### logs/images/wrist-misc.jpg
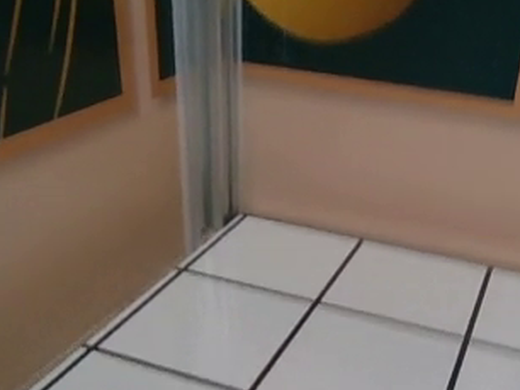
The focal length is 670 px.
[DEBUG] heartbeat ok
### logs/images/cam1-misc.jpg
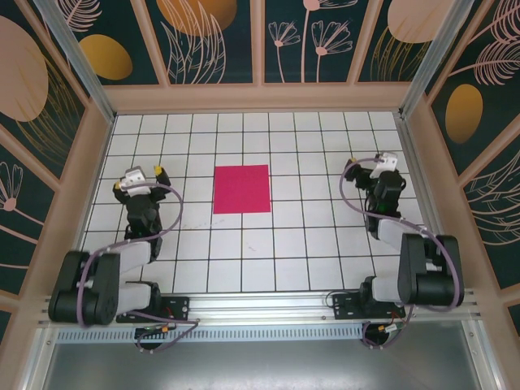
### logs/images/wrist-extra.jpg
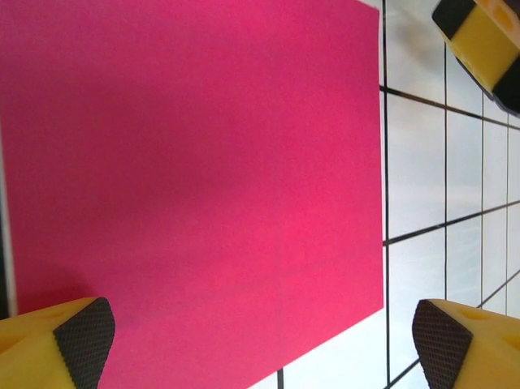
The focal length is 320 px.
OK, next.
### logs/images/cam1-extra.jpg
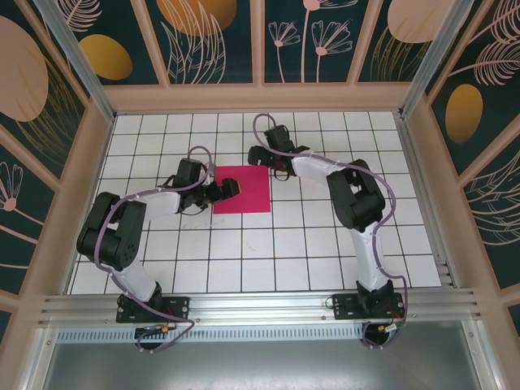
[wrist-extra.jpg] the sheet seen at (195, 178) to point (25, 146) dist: 5.3 centimetres
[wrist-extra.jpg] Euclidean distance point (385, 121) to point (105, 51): 17.0 centimetres
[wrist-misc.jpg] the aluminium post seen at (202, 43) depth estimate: 54.0 centimetres
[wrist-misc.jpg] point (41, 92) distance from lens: 41.6 centimetres
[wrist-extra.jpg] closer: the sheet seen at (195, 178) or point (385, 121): the sheet seen at (195, 178)
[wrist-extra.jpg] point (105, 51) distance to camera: 9.9 centimetres
